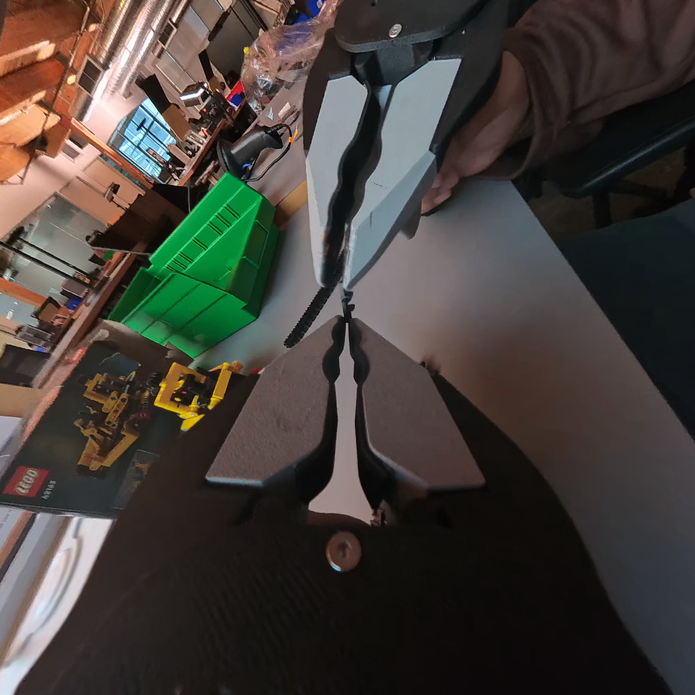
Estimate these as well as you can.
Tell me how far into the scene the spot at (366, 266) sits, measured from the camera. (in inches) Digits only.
5.2
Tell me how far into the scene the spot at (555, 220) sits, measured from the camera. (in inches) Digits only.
37.1
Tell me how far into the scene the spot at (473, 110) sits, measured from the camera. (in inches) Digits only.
4.7
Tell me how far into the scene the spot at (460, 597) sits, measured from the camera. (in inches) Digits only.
1.8
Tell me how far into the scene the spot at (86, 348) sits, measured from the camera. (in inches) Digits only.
11.1
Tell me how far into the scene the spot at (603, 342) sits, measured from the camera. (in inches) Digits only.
4.9
